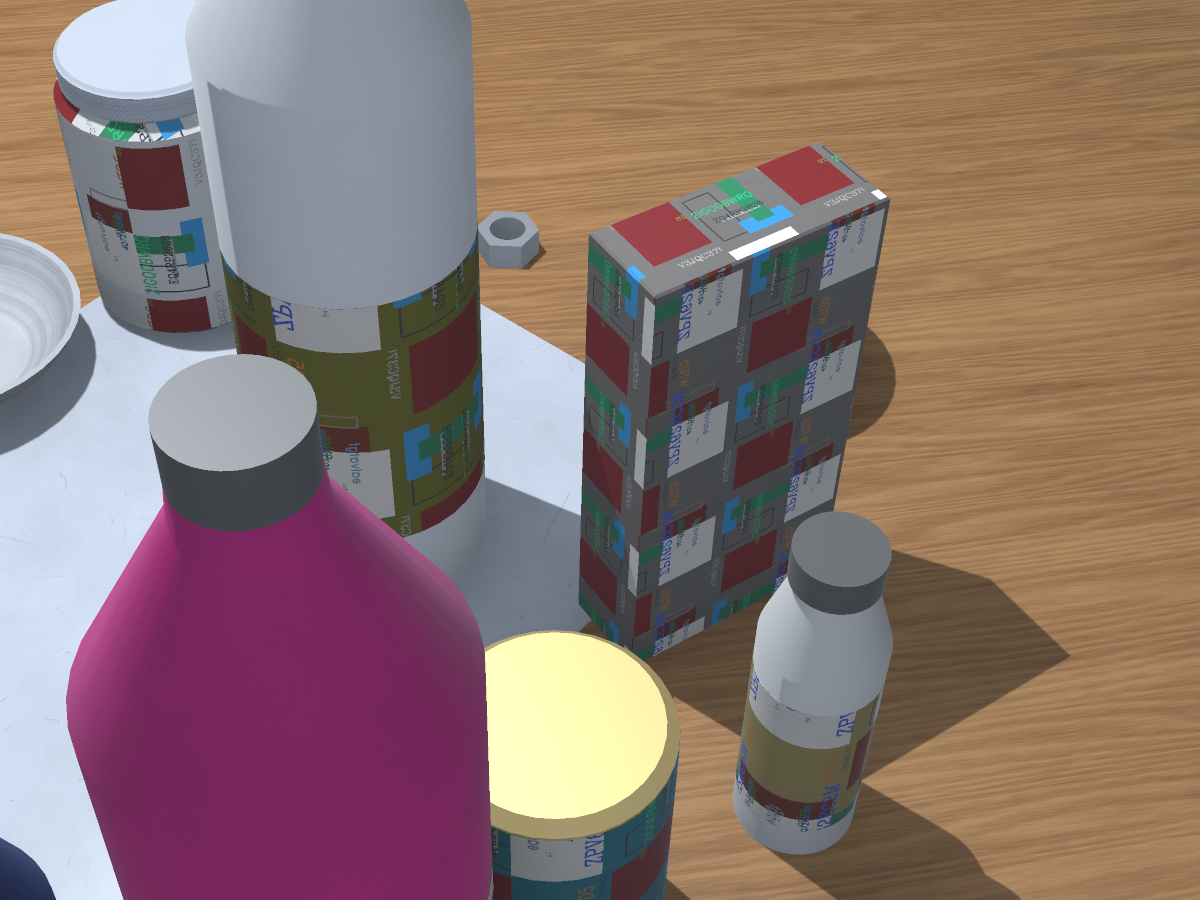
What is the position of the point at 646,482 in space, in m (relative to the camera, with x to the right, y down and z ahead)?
(0.016, 0.011, 0.591)

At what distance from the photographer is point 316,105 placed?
0.51 m

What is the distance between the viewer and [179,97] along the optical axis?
70.0 cm

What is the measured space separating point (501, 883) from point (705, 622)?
0.18m

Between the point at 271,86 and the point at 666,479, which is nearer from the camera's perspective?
the point at 271,86

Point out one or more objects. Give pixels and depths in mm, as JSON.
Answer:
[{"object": "jar", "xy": [141, 164], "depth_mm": 713}, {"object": "can", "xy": [578, 769], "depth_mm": 504}]

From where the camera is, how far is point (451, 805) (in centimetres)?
36.9

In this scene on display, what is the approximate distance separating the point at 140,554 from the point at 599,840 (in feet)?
0.66

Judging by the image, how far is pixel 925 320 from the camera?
808mm

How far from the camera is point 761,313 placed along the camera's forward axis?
56.8 centimetres

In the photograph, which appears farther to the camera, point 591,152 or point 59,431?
point 591,152

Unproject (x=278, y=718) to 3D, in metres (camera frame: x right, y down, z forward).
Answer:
(-0.061, 0.051, 0.335)

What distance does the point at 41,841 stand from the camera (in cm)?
60.7

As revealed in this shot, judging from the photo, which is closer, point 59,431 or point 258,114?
point 258,114

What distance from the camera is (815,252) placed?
22.20 inches

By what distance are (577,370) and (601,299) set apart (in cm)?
21.5

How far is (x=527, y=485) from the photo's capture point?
72.9 cm

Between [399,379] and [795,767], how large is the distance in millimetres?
185
